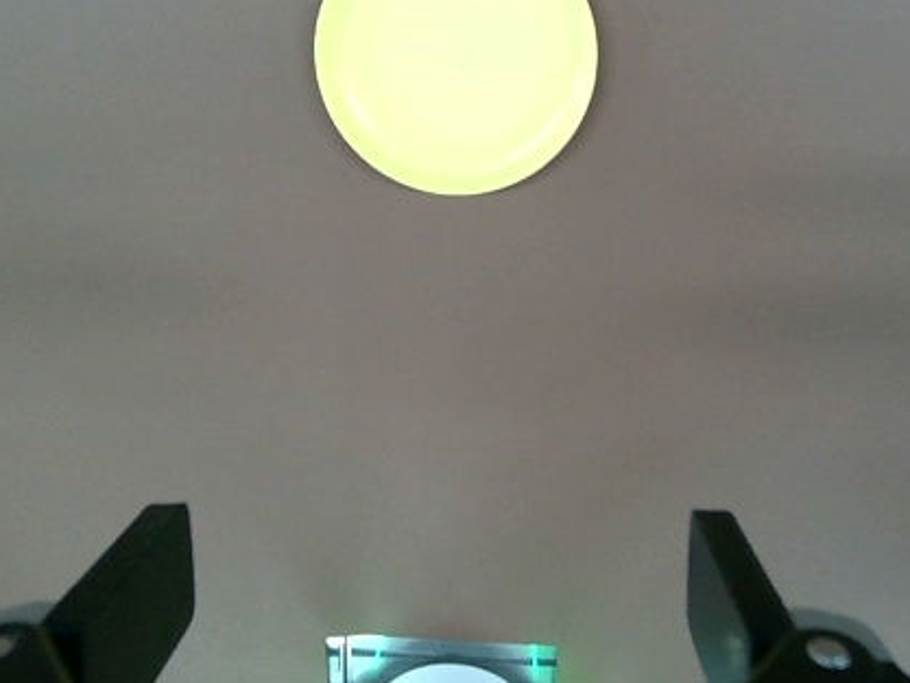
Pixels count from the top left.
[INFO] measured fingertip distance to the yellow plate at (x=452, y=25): 44cm
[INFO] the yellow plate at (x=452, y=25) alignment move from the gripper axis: left 2cm; up 14cm
